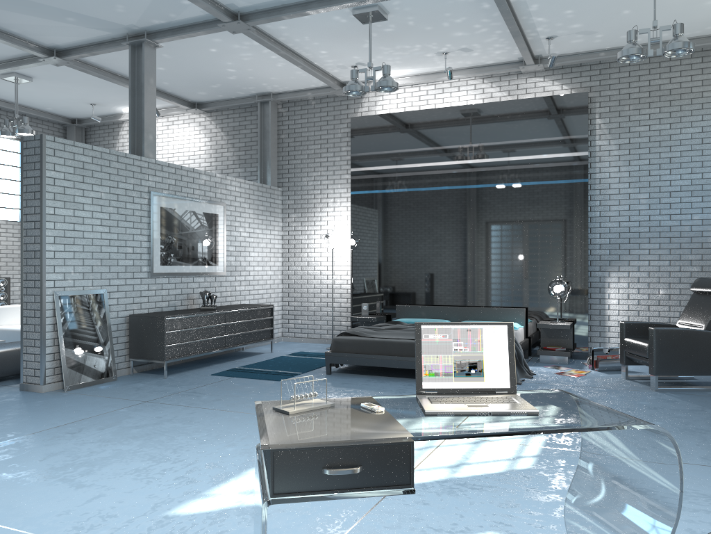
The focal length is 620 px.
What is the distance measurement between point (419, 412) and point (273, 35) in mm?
6341

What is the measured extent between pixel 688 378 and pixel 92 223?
6608 millimetres

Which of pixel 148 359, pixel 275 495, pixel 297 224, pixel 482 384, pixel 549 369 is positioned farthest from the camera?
pixel 297 224

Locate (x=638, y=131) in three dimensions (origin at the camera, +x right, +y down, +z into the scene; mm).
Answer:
(3641, -1738, 7923)

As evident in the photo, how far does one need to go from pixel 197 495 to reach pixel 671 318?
21.7ft

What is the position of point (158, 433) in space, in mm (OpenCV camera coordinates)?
(-1440, 1217, 4504)

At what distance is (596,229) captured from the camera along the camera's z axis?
8.13 meters

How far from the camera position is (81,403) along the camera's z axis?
5.49 meters

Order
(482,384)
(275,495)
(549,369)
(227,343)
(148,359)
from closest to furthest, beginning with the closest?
(275,495)
(482,384)
(148,359)
(549,369)
(227,343)

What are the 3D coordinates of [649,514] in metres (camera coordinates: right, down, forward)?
(1.00, 0.84, 2.09)

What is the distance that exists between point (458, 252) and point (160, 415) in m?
4.99

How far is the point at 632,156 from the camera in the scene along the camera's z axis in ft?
26.1

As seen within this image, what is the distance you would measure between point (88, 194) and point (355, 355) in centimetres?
332

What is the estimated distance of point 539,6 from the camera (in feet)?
21.6

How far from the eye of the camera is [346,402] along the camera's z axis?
227 cm

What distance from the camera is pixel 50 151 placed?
604 centimetres

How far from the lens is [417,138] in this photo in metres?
8.97

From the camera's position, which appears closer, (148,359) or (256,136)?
(148,359)

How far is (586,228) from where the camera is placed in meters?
8.04

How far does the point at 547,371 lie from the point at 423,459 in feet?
12.2

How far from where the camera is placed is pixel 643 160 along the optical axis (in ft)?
25.9

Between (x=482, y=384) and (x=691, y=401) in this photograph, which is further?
(x=691, y=401)

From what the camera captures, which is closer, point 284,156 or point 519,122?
point 519,122
